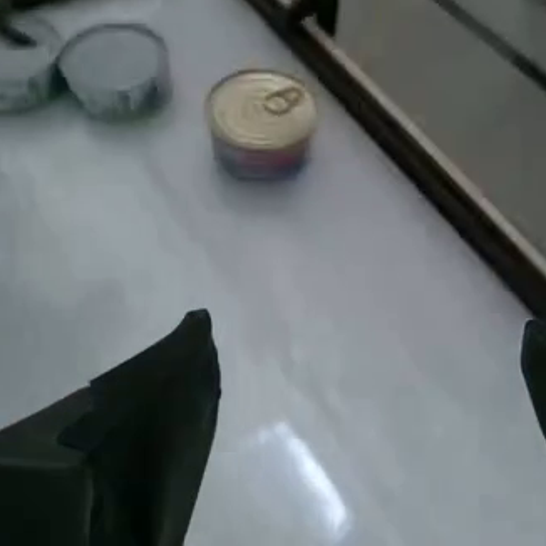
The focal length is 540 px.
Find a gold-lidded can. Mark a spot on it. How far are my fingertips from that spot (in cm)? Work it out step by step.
Where the fingertips would meet: at (378, 339), depth ≈ 10.9 cm
Gold-lidded can: at (260, 118), depth ≈ 40.4 cm
Forward = object depth - fingertip depth = 40.4 - 10.9 = 29.5 cm
Right of the fingertips ≈ -6.0 cm
Down from the fingertips ≈ -11.5 cm
Straight-line distance = sqrt(forward^2 + right^2 + down^2) = sqrt(29.5^2 + (-6.0)^2 + (-11.5)^2) = 32.2 cm
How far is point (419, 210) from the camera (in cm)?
41.5
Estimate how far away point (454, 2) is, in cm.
200.8
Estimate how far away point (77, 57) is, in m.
0.430
